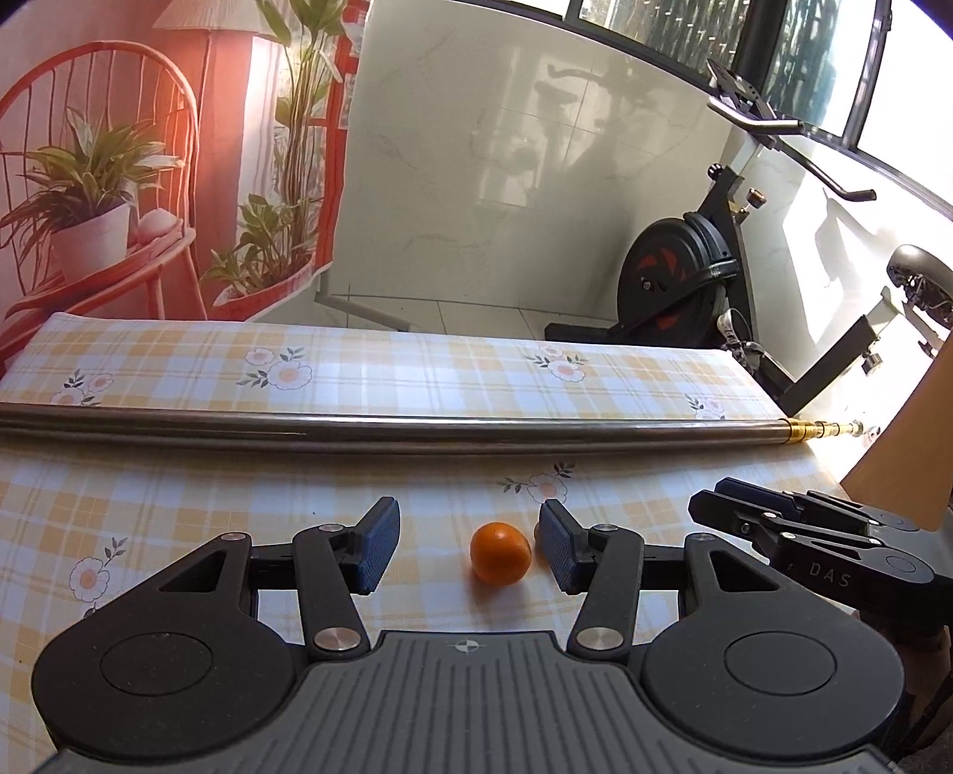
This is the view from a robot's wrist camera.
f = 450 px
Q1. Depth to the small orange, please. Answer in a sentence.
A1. Looking through the camera, the small orange is about 24.0 cm away.

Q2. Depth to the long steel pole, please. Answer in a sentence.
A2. Looking through the camera, the long steel pole is about 30.4 cm away.

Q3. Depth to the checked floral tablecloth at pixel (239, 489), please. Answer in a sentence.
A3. Looking through the camera, the checked floral tablecloth is about 26.1 cm away.

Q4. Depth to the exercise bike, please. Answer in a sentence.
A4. Looking through the camera, the exercise bike is about 108.6 cm away.

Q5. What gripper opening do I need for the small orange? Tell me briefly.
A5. The estimated width of the small orange is 3.6 cm.

